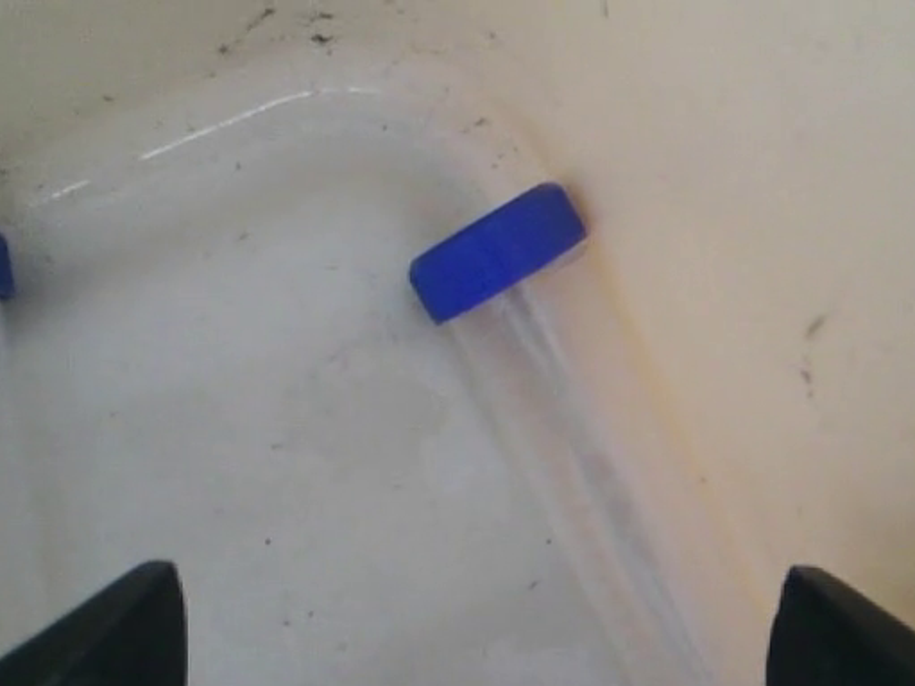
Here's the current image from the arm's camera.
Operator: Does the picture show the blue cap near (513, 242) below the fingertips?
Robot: no
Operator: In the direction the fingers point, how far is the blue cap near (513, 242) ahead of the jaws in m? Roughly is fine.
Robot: about 0.05m
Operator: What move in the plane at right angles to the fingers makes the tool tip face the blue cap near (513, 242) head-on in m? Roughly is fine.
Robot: right by 0.00m, up by 0.04m
